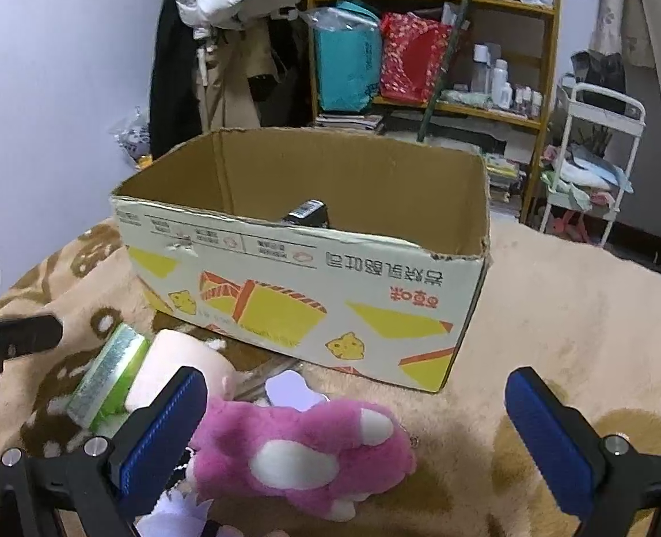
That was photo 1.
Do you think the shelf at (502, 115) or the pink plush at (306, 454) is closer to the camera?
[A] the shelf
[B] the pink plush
[B]

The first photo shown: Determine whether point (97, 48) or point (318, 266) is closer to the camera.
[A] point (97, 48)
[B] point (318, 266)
[B]

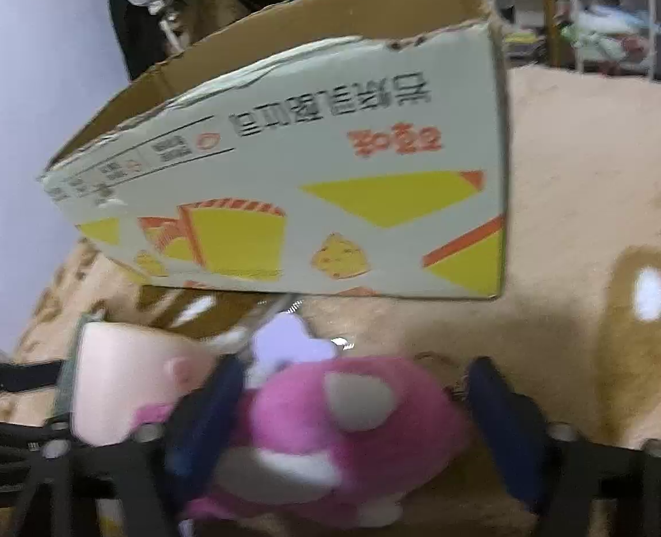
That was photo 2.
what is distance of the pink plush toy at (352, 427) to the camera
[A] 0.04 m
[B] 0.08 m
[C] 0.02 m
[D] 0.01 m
[B]

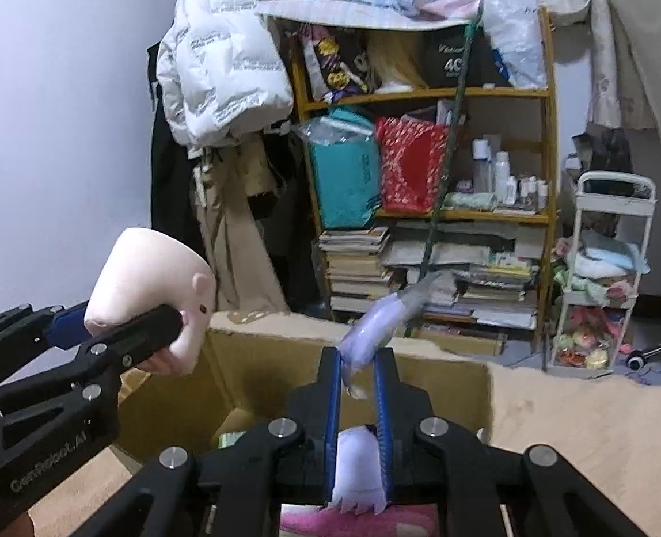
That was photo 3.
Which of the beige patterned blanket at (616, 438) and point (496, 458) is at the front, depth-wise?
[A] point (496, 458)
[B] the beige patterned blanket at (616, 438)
[A]

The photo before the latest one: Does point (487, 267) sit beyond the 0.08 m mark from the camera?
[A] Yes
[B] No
[A]

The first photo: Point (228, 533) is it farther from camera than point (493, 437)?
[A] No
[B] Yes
[A]

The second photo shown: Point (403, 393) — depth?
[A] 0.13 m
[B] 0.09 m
[B]

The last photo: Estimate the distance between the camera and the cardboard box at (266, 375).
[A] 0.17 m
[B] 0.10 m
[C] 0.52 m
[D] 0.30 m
[D]

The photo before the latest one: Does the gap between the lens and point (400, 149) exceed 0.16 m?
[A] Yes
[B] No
[B]

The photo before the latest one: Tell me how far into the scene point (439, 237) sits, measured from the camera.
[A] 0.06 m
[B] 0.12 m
[B]

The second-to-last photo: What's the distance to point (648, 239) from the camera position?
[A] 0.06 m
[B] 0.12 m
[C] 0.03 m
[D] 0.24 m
[B]

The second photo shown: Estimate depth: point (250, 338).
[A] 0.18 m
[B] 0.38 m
[A]

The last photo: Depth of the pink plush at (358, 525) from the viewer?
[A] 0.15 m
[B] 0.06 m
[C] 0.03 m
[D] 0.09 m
[A]

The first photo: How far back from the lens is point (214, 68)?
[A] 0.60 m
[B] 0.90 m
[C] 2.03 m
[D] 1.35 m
[B]

